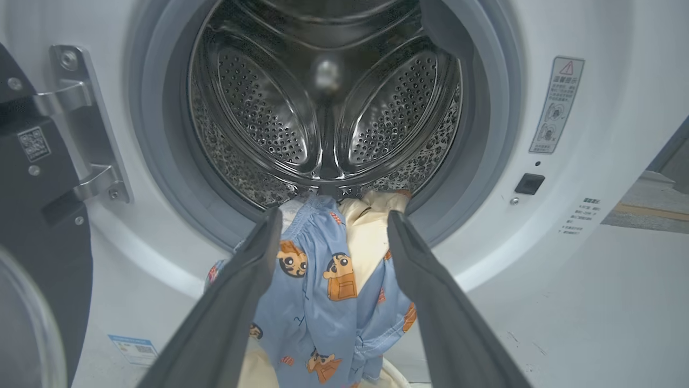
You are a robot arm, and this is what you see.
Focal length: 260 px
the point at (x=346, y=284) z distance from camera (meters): 0.286
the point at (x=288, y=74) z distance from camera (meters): 0.589
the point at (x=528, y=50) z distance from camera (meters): 0.203
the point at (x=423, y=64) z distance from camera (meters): 0.564
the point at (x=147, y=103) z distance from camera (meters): 0.212
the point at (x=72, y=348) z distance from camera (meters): 0.217
